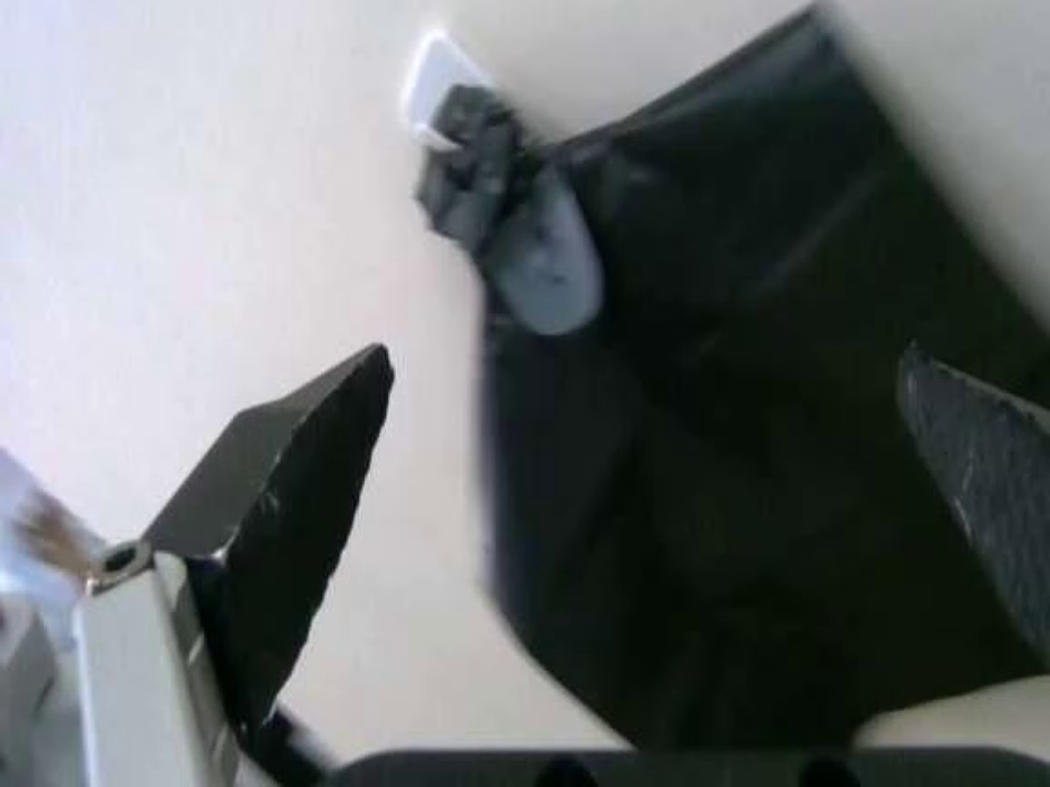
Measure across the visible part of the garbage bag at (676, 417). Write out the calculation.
Actual size: about 27.1 cm
Edge pixels: (485, 473), (1028, 316)
Size in pixels = sqrt((1028 - 485)^2 + (473 - 316)^2) = 565 px
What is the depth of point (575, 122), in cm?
33.5
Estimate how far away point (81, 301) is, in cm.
51.4
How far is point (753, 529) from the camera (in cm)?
34.6
